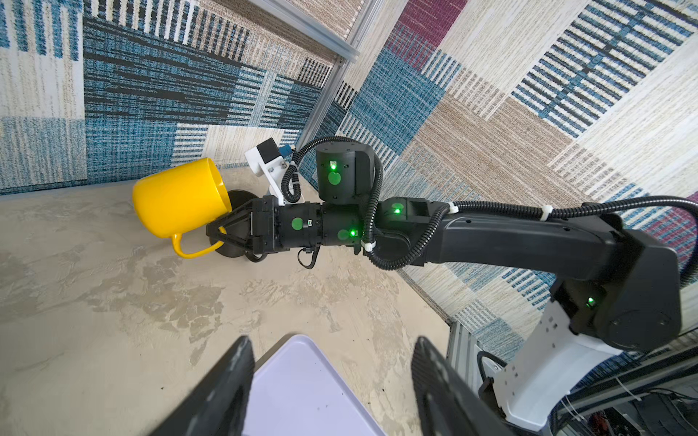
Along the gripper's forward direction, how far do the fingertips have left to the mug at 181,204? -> For the fingertips to be even with the mug at 181,204, the arm must advance 8.1 inches.
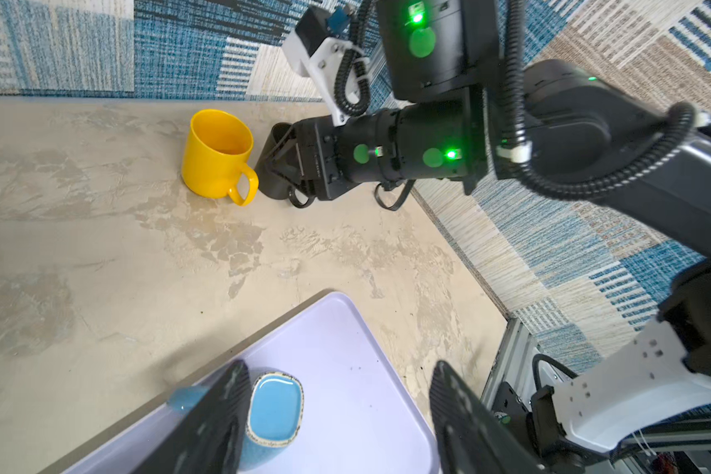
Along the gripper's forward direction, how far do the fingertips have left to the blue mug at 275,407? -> For the fingertips to be even with the blue mug at 275,407, the arm must advance 3.0 inches.
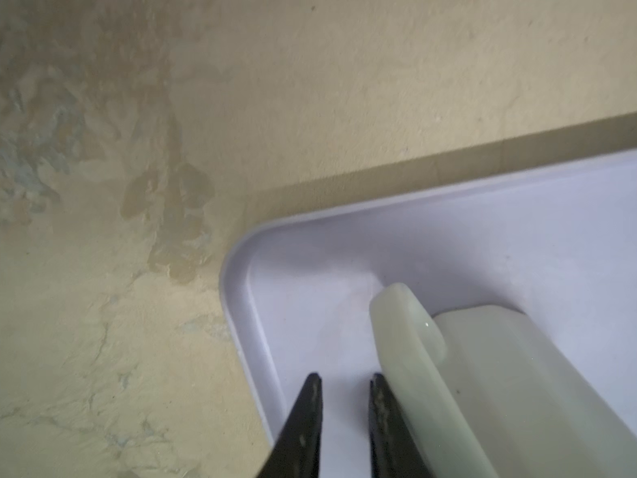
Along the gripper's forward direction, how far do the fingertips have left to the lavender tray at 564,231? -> For the fingertips to be even with the lavender tray at 564,231, the arm must advance 1.8 inches.
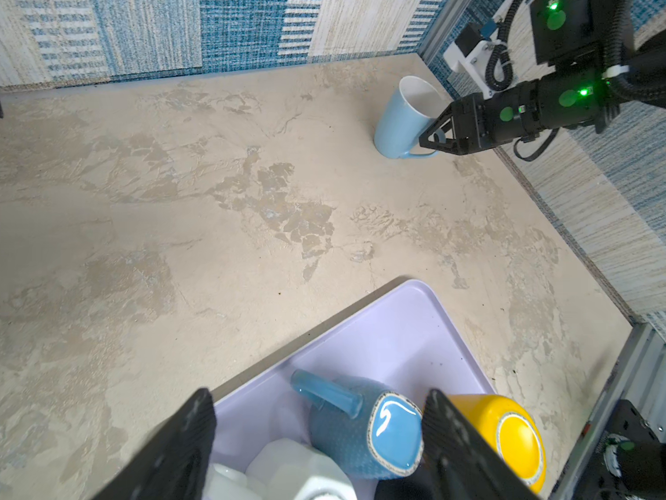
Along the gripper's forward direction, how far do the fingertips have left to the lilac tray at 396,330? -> For the fingertips to be even with the lilac tray at 396,330, the arm must advance 8.9 inches.
